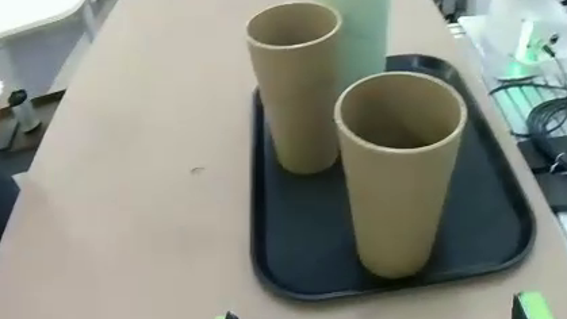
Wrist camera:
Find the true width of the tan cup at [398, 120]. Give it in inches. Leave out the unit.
2.9
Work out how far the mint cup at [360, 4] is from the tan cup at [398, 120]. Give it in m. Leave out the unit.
0.155
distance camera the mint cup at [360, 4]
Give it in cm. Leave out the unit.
46.1
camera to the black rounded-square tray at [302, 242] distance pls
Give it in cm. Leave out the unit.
44.8
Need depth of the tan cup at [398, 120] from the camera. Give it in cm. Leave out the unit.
37.3
